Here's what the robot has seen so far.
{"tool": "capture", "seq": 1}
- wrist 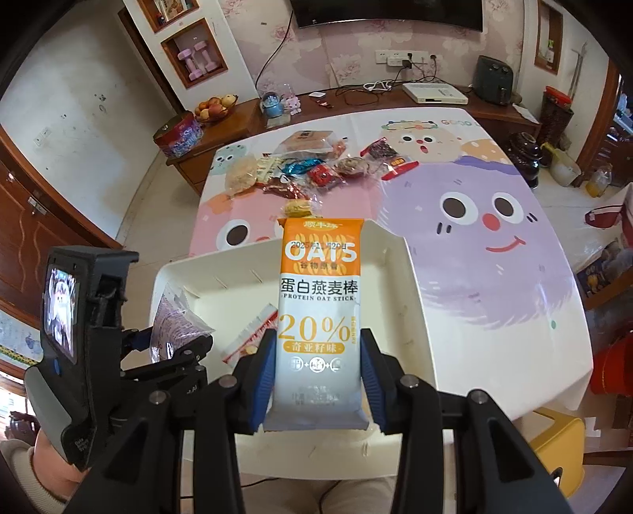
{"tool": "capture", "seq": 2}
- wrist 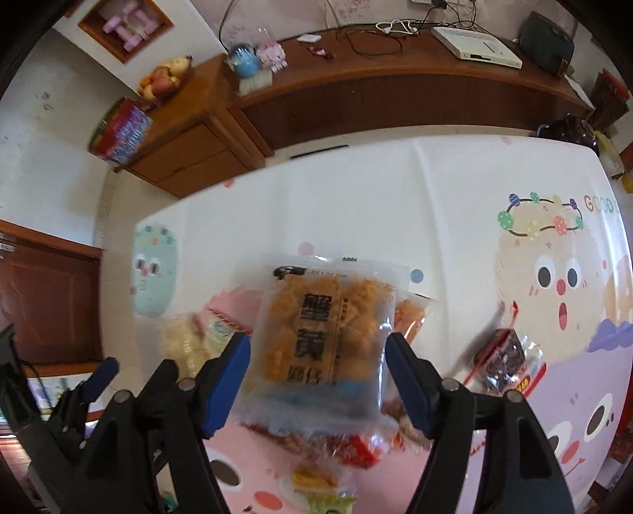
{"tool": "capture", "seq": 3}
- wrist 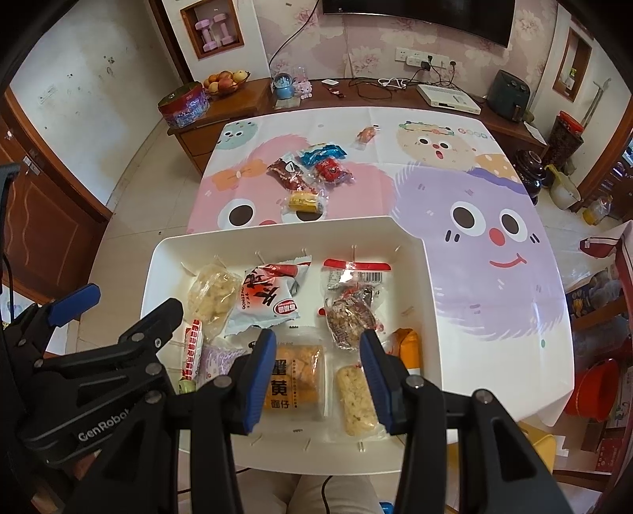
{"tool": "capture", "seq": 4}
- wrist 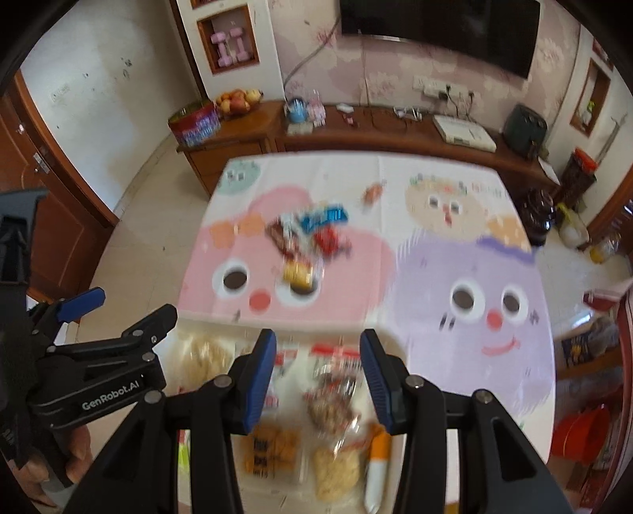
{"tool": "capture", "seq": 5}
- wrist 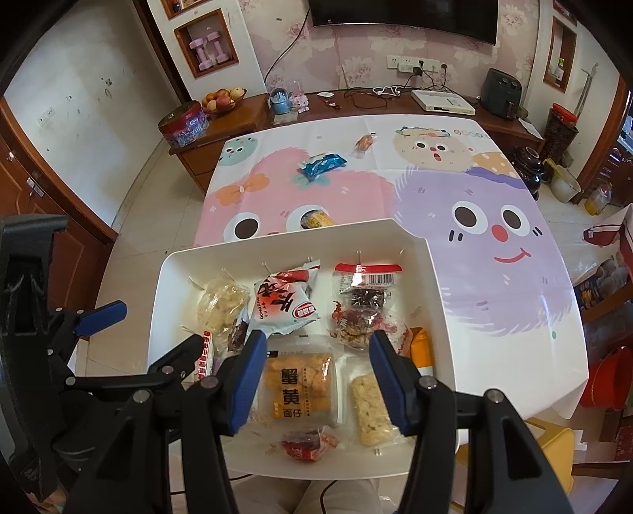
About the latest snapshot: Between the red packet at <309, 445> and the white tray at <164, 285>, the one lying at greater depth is the white tray.
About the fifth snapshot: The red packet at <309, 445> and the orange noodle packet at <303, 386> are six centimetres apart.
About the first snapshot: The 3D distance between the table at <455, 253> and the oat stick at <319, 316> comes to twenty-six centimetres.
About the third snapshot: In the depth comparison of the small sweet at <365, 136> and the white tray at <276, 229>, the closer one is the white tray.
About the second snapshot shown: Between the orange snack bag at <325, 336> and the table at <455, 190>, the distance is sixteen centimetres.
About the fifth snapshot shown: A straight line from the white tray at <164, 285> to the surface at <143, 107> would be two hundred sixty-six centimetres long.
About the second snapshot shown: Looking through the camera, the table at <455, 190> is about seventeen centimetres away.
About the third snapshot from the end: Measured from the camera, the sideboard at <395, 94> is ninety-nine centimetres away.
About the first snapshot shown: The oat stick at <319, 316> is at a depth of eleven centimetres.
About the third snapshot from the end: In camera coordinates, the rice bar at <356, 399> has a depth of twenty-two centimetres.
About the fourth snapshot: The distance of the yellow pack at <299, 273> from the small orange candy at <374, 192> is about twenty-one centimetres.
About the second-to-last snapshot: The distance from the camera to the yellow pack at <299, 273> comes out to thirty-four centimetres.
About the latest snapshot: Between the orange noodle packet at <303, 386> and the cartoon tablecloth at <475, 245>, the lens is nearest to the orange noodle packet.
